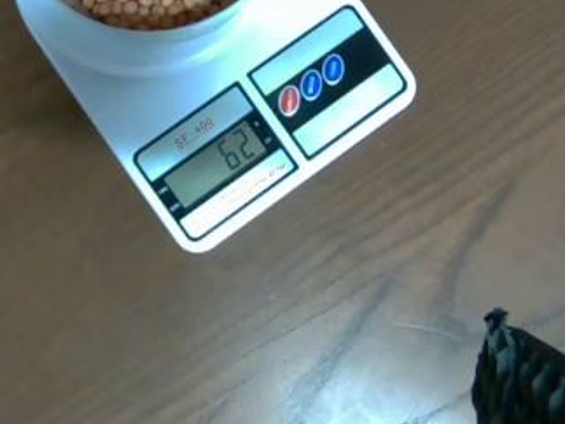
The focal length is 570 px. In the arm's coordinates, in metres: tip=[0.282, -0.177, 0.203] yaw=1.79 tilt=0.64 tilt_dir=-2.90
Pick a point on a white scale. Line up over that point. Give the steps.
White scale: pixel (230, 102)
Going straight down, the gripper lands at: (235, 291)
Offset right in the image ≈ -0.004 m
Offset up in the image ≈ 0.096 m
Image right, in the arm's axes = (cos(yaw), sin(yaw)) = (cos(1.79), sin(1.79)) = (-0.217, 0.976)
Image up, in the arm's axes = (-sin(yaw), cos(yaw)) = (-0.976, -0.217)
Move = offset right · image right + offset up · image up = -0.004 · (-0.217, 0.976) + 0.096 · (-0.976, -0.217) = (-0.093, -0.025) m
New position = tip + move = (0.282, -0.177) + (-0.093, -0.025) = (0.189, -0.202) m
Length of the move = √((-0.093)² + (-0.025)²) = 0.096 m
Lined up before the move (within 0.02 m)? 0.096 ≥ 0.02, so no
